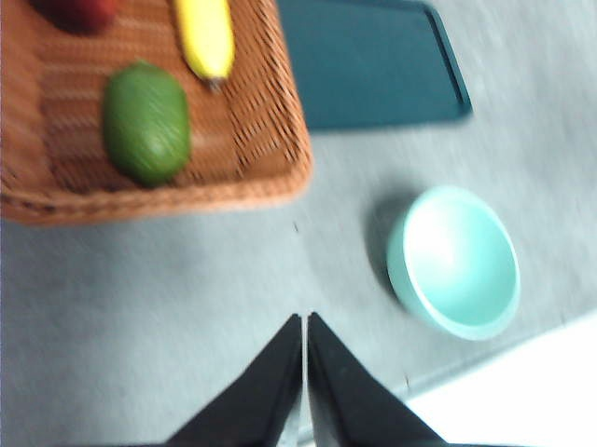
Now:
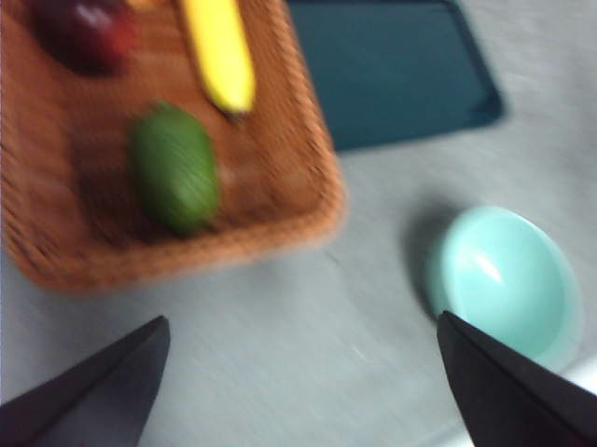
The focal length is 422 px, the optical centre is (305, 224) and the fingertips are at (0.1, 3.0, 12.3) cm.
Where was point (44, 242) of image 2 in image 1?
[7, 172]
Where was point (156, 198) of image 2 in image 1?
[126, 147]
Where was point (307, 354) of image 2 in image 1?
[264, 312]
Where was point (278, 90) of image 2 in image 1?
[255, 61]
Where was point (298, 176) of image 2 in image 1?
[267, 141]
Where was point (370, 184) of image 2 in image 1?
[339, 165]
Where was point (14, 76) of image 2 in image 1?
out of view
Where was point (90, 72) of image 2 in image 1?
[73, 29]
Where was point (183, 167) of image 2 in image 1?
[158, 120]
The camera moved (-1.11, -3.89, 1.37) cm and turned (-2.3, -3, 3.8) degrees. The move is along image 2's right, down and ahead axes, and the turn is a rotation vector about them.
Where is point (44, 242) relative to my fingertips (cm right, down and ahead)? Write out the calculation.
Match in image 1: (7, 172)
Lens distortion: small
Corrected for the turn = (7, 172) rotated by (2.3, 3, -3.8) degrees = (34, 175)
Parallax in y = 175 − 242 = -67 px
Pixels from centre = 175 − 224 = -49 px
Depth = (focal length × move down − pixels from centre × move ahead) ÷ parallax = (422 × (-3.89) − (-49) × 1.37) ÷ (-67) = (-1641.58 − (-67.13)) ÷ (-67) = -1574.45 ÷ (-67) = 23.5 cm
Right of the camera ≈ -14.4 cm
Down from the camera ≈ 1.0 cm
From the fingertips = (right, down, depth) − fingertips = (-14.4, 1.0, 23.5) − (0.1, 3.0, 12.3) = (-14.5, -2.0, 11.2) cm
If I closed now, would that point be between the fingertips? no
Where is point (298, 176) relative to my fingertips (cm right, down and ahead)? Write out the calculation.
Match in image 1: (267, 141)
Lens distortion: small
Corrected for the turn = (267, 141) rotated by (2.3, 3, -3.8) degrees = (283, 126)
Parallax in y = 126 − 176 = -50 px
Pixels from centre = 126 − 224 = -98 px
Depth = (focal length × move down − pixels from centre × move ahead) ÷ parallax = (422 × (-3.89) − (-98) × 1.37) ÷ (-50) = (-1641.58 − (-134.26)) ÷ (-50) = -1507.32 ÷ (-50) = 30.1 cm
Right of the camera = (x − centre x) × depth ÷ focal length = (298 − 305) × 30.1 ÷ 422 = -0.5 cm
Down from the camera = (y − centre y) × depth ÷ focal length = (176 − 224) × 30.1 ÷ 422 = -3.4 cm
From the fingertips = (right, down, depth) − fingertips = (-0.5, -3.4, 30.1) − (0.1, 3.0, 12.3) = (-0.6, -6.4, 17.8) cm
If I closed now, would that point be between the fingertips? no
